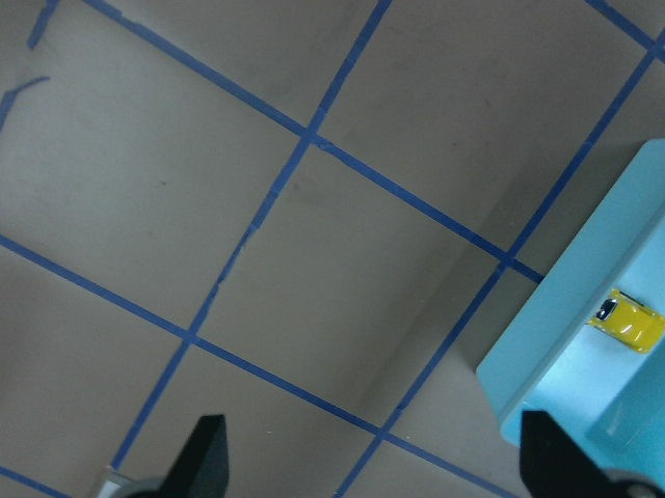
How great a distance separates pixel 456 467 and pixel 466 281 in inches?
9.02

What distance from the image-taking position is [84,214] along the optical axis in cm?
46.5

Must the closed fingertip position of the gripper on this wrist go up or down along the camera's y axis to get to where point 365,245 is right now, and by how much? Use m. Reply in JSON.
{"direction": "up", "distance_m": 0.061}

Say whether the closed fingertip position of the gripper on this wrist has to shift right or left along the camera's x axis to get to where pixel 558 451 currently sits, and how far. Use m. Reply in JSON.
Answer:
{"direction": "right", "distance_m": 0.045}

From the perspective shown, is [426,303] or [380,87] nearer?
[380,87]

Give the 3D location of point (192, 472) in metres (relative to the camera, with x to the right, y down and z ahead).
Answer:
(-0.034, 0.053, 0.113)

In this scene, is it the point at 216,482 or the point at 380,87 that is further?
the point at 380,87

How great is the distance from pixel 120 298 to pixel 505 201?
0.402 metres

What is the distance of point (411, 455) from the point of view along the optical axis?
55.3cm

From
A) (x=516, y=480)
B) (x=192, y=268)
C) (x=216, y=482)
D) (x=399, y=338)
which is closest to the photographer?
(x=216, y=482)

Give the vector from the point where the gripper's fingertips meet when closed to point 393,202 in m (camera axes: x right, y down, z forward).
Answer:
(0.043, -0.103, 0.317)

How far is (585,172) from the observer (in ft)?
1.567

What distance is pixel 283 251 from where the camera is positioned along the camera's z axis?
1.589 ft

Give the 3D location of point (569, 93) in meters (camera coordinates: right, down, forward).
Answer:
(0.221, -0.145, 0.457)

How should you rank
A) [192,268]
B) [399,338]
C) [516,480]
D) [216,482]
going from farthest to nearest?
1. [516,480]
2. [399,338]
3. [192,268]
4. [216,482]

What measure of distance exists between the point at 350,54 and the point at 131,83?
0.201 meters

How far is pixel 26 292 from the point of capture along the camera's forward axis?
48.2 cm

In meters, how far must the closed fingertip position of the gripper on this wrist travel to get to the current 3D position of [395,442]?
0.425

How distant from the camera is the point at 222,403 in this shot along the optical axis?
0.524 m

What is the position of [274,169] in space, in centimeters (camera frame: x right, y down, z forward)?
(-6.2, -7.4, 46.3)

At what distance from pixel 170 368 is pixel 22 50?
1.096 feet

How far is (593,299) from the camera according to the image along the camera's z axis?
1.345ft

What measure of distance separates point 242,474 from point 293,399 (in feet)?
0.369

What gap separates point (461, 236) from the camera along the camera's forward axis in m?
0.489

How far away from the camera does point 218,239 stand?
0.478 m

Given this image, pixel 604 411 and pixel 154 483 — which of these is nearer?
pixel 154 483

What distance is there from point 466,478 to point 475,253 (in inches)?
10.87
